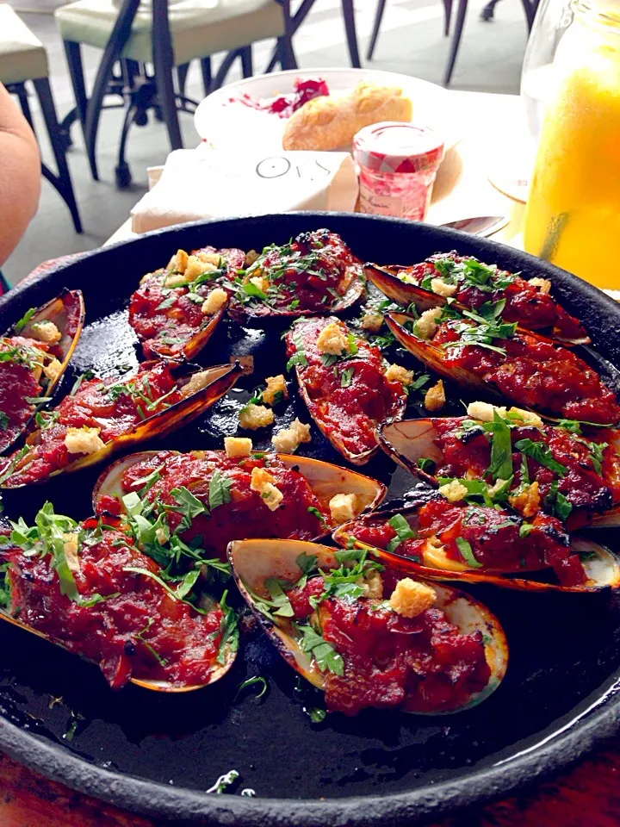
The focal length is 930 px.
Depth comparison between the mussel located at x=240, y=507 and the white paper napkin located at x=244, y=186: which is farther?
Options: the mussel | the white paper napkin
the white paper napkin
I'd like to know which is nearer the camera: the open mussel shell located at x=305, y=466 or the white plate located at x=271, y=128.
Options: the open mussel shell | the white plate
the open mussel shell
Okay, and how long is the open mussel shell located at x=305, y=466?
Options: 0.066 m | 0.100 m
0.100 m
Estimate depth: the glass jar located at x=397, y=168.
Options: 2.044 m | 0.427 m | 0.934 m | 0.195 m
0.427 m
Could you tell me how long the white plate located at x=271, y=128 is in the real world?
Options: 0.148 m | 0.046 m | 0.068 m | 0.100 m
0.148 m
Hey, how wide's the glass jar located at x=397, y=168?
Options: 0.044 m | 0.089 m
0.044 m
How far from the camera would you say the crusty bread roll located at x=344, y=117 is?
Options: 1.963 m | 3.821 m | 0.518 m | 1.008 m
0.518 m
